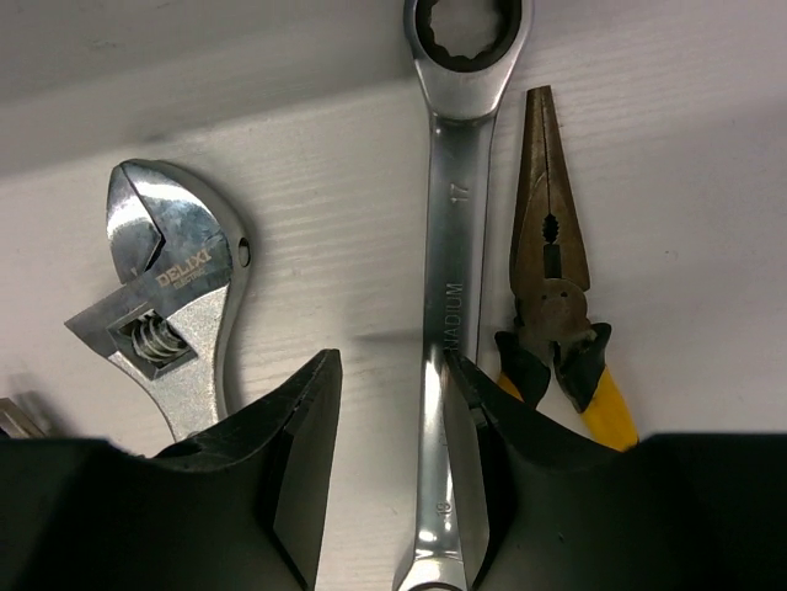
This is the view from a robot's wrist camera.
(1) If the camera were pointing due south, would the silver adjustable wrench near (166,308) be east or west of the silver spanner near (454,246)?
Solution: east
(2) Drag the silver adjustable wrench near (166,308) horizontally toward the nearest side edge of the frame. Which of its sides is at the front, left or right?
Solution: left
